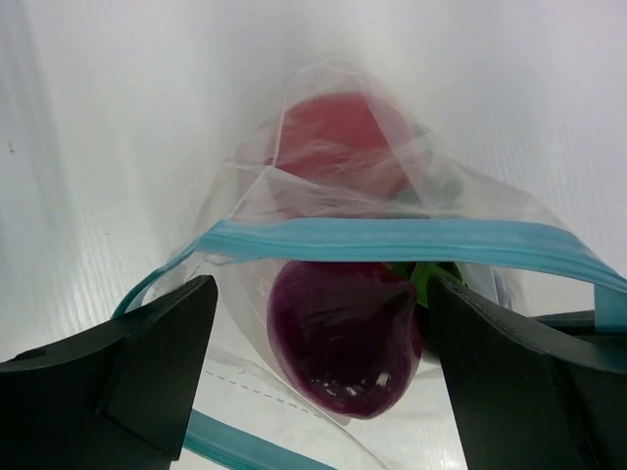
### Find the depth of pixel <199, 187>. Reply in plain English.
The depth is 22.5 cm.

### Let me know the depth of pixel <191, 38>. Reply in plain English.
Close to 21.9 cm.

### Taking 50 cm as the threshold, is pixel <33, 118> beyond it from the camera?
No.

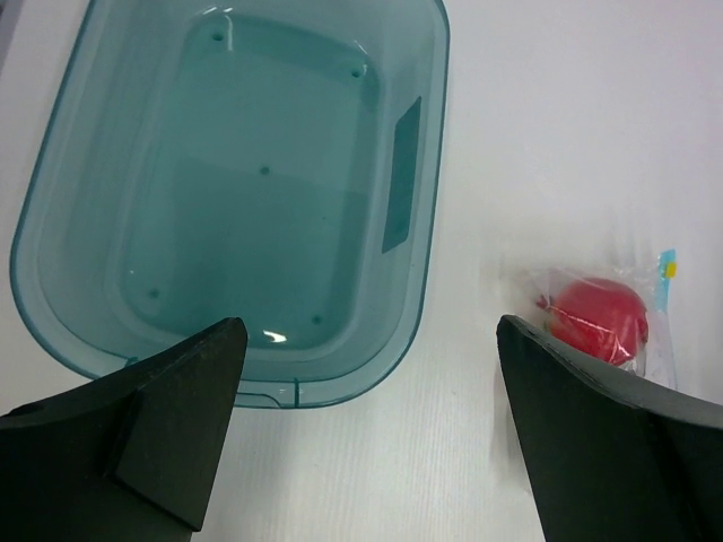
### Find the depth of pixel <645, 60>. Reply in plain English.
The depth is 51.2 cm.

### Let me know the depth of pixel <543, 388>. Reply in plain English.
Close to 11.0 cm.

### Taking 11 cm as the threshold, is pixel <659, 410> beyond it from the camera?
No.

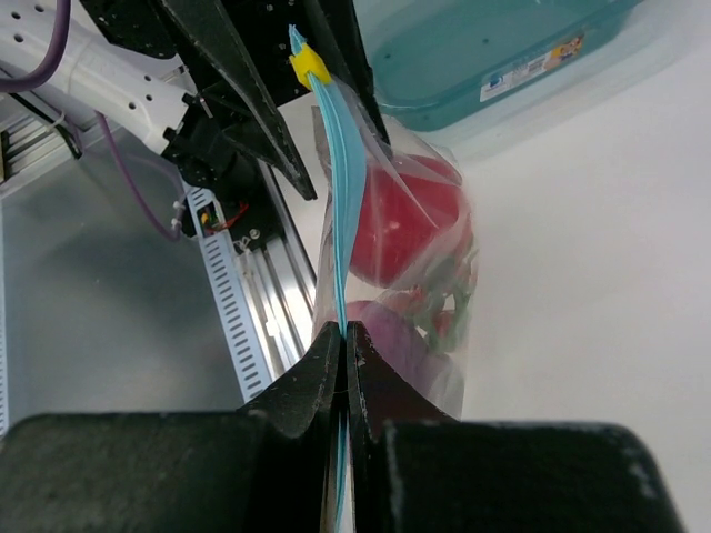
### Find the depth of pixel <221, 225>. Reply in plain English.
The depth is 58.7 cm.

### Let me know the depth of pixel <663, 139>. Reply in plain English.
Close to 46.1 cm.

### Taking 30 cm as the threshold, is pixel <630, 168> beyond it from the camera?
Yes.

